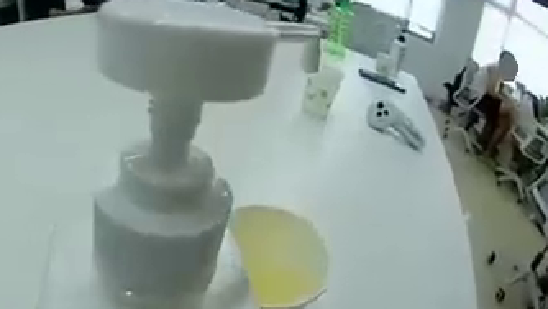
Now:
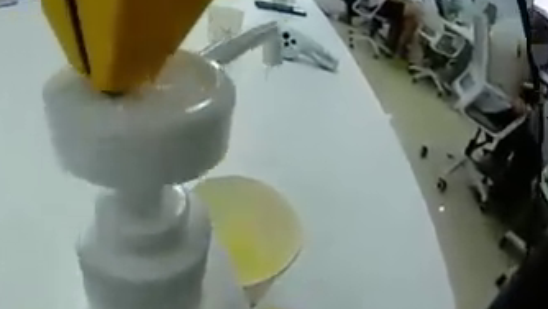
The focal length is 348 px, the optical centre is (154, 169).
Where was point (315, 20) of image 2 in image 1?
[413, 99]
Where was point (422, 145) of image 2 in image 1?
[491, 251]
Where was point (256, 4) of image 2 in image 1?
[360, 71]
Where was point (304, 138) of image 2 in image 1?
[371, 205]
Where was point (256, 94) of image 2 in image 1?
[336, 154]
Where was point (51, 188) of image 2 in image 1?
hidden
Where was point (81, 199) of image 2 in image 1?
hidden
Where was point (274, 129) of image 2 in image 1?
[344, 189]
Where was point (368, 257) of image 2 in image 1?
out of view
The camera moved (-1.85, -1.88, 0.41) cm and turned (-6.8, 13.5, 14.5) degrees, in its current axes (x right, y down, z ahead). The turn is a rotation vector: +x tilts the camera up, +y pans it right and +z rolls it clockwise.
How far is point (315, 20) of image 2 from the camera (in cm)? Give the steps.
In image 1: (413, 99)
Lens distortion: too large to triangulate
Depth ≈ 97.2 cm
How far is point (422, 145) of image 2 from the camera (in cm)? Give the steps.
In image 1: (491, 251)
Lens distortion: too large to triangulate
Depth ≈ 206.5 cm
